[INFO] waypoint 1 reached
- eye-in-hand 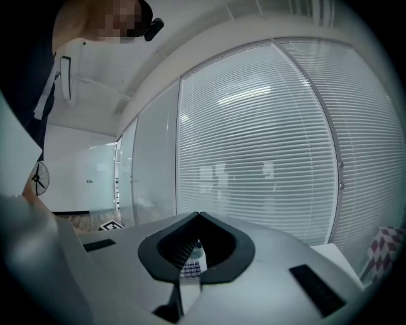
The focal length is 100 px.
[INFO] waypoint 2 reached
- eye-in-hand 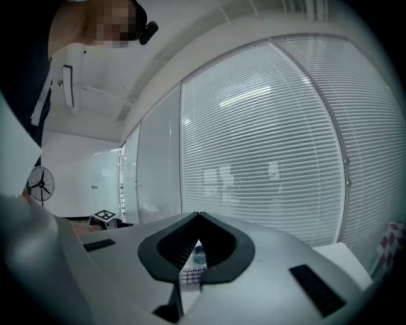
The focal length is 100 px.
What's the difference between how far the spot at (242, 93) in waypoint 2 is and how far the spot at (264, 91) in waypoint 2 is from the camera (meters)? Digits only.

0.075

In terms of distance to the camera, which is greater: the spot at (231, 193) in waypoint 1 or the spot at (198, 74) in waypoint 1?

spot at (198, 74) in waypoint 1

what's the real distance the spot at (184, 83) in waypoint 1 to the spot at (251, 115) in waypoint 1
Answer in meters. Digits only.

0.781

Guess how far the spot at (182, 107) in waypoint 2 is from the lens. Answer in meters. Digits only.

0.814

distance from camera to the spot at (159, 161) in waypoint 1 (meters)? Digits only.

0.887

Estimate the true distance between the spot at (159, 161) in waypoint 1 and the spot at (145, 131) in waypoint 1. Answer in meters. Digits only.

0.598

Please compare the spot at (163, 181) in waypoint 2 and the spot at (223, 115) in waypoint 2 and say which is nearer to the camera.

spot at (223, 115) in waypoint 2

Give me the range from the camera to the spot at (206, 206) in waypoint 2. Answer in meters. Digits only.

0.600

